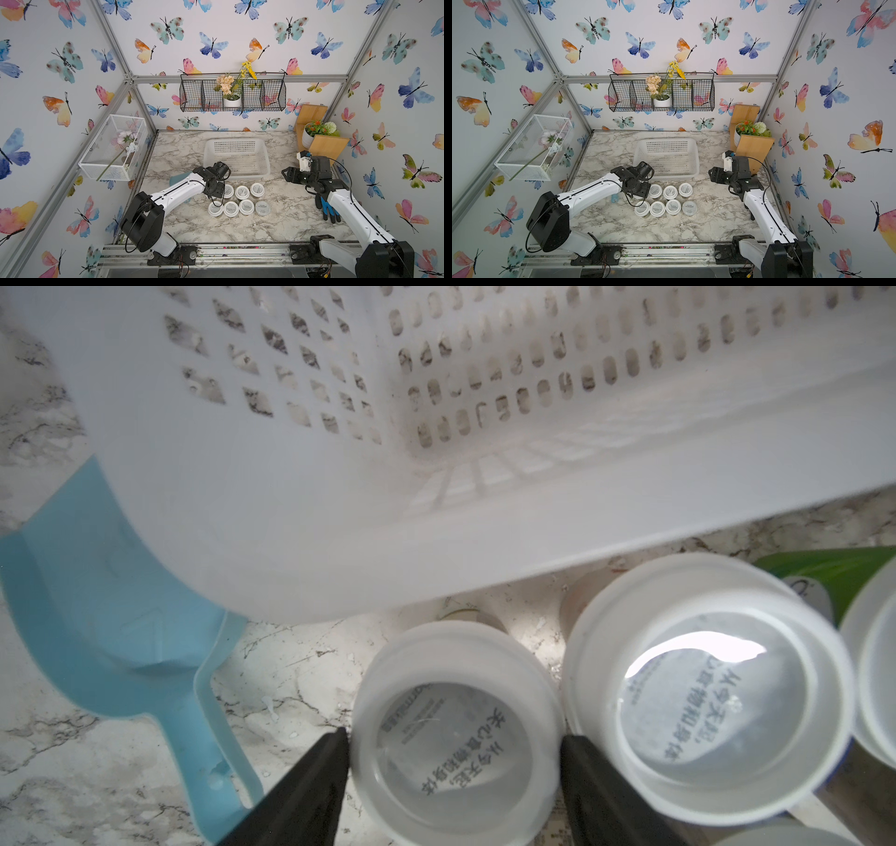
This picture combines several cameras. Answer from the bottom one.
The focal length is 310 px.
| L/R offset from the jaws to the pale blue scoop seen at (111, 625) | Left by 19.9 cm. |
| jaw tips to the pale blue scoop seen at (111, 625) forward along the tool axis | 8.8 cm. |
